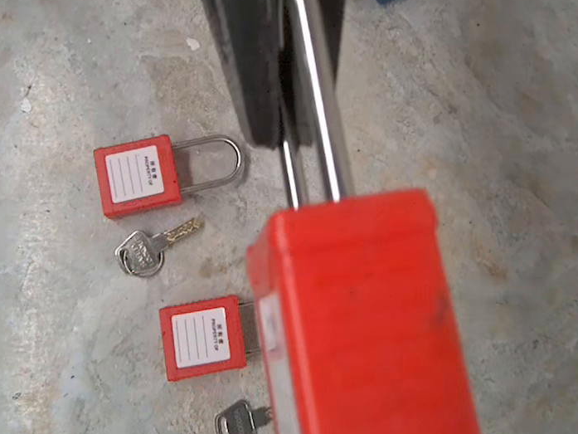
Input: How far is point 491,109 away from the padlock shackle at 315,81?
[1] 14.2 cm
[2] 21.6 cm
[3] 9.3 cm
[4] 33.0 cm
Output: 4
Input: Point 295,233 and point 491,109: how much farther off is the second one?
[1] 6.4 cm
[2] 31.4 cm
[3] 10.8 cm
[4] 18.4 cm
Output: 2
Input: Can you tell how far point 119,230 is from the camera?
[1] 17.3 cm
[2] 4.4 cm
[3] 8.7 cm
[4] 34.4 cm
Output: 4
Input: What is the Euclidean distance between point 544,350 and point 295,233?
[1] 34.7 cm
[2] 57.4 cm
[3] 95.0 cm
Output: 1
Input: What's the camera's distance to point 134,99?
[1] 35.4 cm
[2] 24.6 cm
Output: 1
Input: Depth to point 218,224, please.
[1] 74.2 cm
[2] 157.3 cm
[3] 35.0 cm
[4] 333.4 cm
Output: 3
Input: nearer the camera? the padlock shackle at 315,81 or point 130,386
[1] the padlock shackle at 315,81
[2] point 130,386
Output: 1
Input: How far is point 544,350 from where the picture was taken?
[1] 19.9 cm
[2] 11.0 cm
[3] 6.1 cm
[4] 36.1 cm
Output: 4
